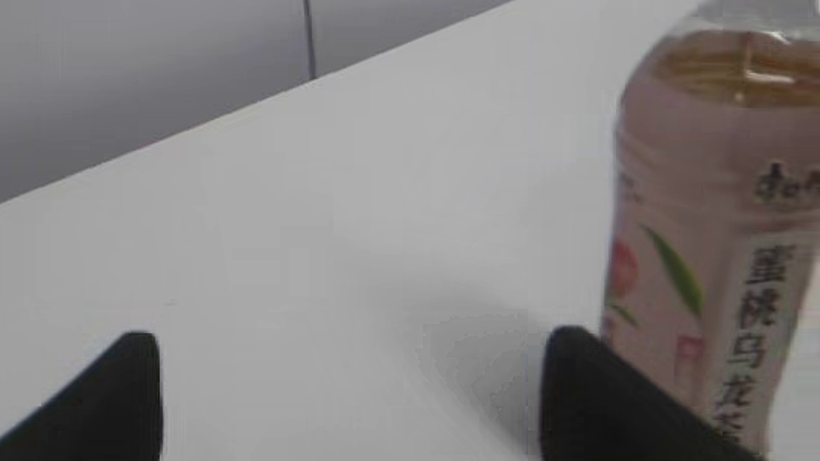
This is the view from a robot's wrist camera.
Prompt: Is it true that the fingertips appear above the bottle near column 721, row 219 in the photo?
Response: No.

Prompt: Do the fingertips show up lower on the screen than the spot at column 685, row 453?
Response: No.

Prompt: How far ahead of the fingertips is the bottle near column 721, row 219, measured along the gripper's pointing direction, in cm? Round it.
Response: About 9 cm, forward only.

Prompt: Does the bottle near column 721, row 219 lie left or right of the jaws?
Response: Right, judging by the image.

